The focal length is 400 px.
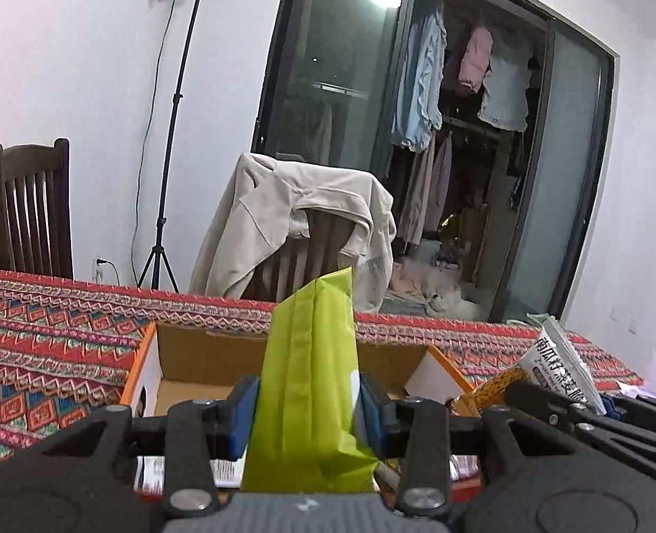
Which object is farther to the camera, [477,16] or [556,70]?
[477,16]

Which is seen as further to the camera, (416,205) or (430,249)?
(430,249)

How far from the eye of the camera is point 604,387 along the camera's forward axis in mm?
581

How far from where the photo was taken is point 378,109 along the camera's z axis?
198.3 cm

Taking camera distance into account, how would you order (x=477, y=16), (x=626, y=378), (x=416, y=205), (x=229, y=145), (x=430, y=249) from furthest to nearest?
(x=430, y=249), (x=416, y=205), (x=477, y=16), (x=229, y=145), (x=626, y=378)

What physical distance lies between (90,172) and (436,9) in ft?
7.815

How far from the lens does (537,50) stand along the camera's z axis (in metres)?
2.523

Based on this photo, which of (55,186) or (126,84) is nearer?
(55,186)

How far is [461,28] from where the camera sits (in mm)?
2422

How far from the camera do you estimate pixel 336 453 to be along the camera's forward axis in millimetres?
103

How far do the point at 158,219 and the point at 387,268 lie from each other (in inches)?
41.52

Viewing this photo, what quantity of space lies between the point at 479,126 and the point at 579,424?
3618 millimetres

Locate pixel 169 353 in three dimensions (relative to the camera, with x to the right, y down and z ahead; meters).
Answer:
(-0.170, 0.092, 0.398)

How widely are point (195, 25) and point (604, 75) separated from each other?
2.676m

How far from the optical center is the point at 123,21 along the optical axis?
1.130m

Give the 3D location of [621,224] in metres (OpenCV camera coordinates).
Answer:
(2.070, -0.318, 2.246)

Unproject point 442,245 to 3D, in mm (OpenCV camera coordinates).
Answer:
(1155, -217, 3941)

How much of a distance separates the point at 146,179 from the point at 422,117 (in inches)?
70.25

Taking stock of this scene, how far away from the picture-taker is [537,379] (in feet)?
0.589

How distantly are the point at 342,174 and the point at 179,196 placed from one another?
87.7cm

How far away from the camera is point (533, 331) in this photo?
0.787 metres

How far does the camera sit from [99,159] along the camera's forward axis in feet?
3.965

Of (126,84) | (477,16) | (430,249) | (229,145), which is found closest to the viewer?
(126,84)
